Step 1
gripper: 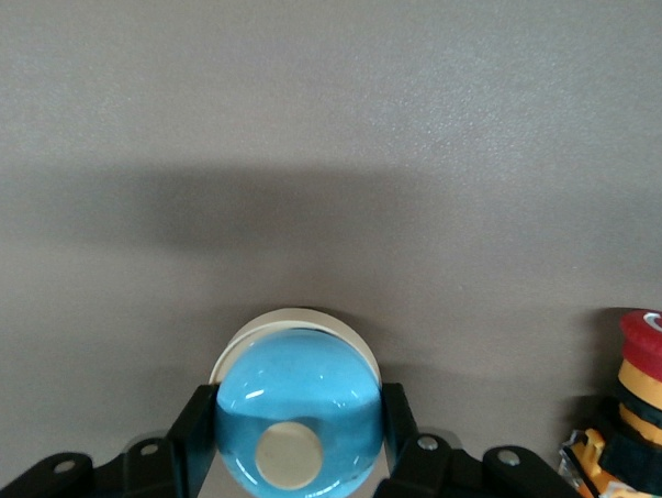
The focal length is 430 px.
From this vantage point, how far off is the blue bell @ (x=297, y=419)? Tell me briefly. Approximately 4.8 inches.
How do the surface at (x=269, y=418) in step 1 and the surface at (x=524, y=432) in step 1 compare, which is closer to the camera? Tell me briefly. The surface at (x=269, y=418) in step 1 is the nearer one.
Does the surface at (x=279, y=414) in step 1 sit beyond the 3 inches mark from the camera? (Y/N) Y
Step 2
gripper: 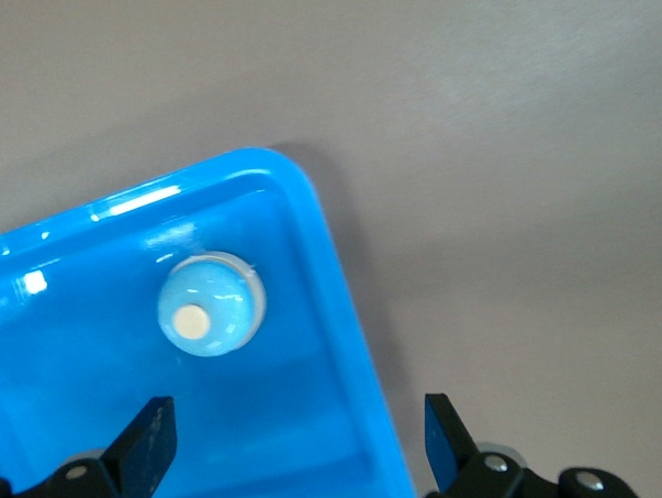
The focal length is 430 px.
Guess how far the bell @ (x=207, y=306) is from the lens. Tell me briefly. 9.3 inches.
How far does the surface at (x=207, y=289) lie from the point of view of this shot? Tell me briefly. 9.4 inches from the camera.
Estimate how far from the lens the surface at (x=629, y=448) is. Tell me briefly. I'd estimate 10.6 inches.
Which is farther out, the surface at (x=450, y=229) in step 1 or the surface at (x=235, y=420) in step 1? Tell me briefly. My answer is the surface at (x=450, y=229) in step 1.
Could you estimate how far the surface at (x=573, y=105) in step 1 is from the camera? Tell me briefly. It's 5.4 inches away.
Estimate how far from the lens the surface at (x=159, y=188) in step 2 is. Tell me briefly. Maybe 9.1 inches.
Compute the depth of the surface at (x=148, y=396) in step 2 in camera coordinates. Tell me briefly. The depth is 11.5 inches.
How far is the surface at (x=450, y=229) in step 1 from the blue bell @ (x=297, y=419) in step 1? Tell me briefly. About 3.2 inches.
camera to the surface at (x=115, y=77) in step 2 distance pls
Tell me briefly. Roughly 10.1 inches from the viewpoint.
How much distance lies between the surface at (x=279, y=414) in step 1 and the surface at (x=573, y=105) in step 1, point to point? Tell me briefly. Somewhere around 5.3 inches.
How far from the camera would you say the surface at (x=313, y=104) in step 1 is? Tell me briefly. I'd estimate 5.6 inches.
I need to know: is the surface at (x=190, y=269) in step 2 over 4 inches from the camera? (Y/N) Y
